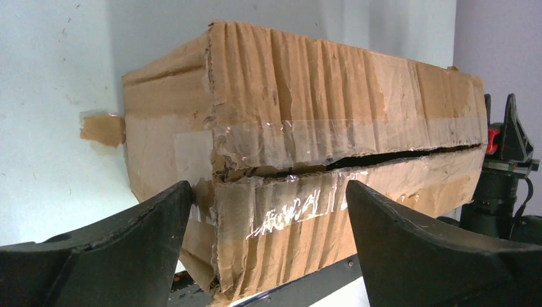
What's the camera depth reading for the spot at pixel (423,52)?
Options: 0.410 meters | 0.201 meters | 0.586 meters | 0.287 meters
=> 0.586 meters
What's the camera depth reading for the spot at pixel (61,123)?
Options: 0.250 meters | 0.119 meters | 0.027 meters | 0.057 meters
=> 0.250 meters
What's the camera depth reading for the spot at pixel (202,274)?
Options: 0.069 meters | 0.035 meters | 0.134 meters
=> 0.134 meters
